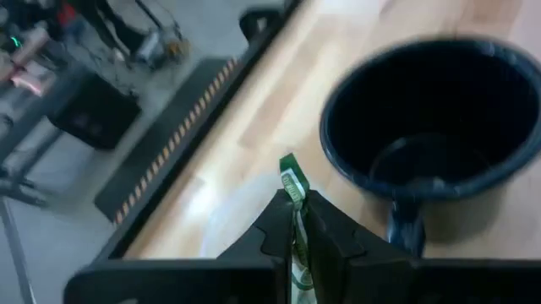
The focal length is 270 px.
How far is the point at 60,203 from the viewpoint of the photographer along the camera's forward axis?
2.347m

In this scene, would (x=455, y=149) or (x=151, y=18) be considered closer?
(x=455, y=149)

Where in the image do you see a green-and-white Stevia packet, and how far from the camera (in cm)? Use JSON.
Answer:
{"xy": [292, 183], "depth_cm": 10.6}

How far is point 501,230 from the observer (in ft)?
0.567

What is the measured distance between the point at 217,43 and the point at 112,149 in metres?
1.390

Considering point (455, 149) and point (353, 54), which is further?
point (353, 54)

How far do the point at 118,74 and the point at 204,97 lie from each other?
5.408 feet

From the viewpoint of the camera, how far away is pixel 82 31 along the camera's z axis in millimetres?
3088

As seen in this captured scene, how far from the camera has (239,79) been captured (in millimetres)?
390

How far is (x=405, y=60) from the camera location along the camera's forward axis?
17.1 cm

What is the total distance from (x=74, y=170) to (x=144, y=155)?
97.1 centimetres

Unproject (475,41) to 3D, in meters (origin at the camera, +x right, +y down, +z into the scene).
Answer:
(0.110, -0.061, 0.146)

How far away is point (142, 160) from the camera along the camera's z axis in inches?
83.36

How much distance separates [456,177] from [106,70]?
148.03 inches

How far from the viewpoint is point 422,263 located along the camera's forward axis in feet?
0.115

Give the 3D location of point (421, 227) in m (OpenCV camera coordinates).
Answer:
(0.073, 0.036, 0.134)

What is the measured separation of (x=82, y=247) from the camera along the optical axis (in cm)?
187.0

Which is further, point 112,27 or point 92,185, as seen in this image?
point 112,27

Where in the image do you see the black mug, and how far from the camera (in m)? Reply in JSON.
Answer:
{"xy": [439, 127], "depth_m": 0.199}
